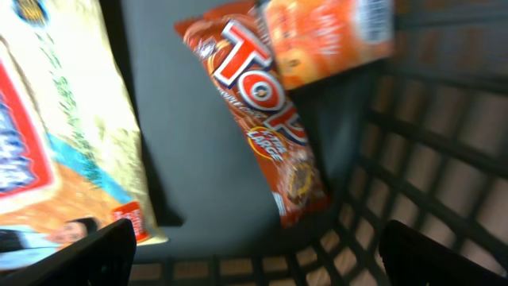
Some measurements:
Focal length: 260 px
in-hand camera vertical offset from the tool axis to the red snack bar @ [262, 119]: 0.6 cm up
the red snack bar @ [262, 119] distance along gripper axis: 10.2 cm
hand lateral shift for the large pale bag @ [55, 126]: 11.9 cm to the left
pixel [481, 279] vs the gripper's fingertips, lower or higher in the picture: lower
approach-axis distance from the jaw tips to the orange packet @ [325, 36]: 9.7 cm
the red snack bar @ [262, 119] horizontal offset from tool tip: 0.5 cm to the right
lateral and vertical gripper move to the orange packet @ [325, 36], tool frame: 4.3 cm to the right, 6.2 cm up
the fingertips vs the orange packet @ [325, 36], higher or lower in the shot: lower
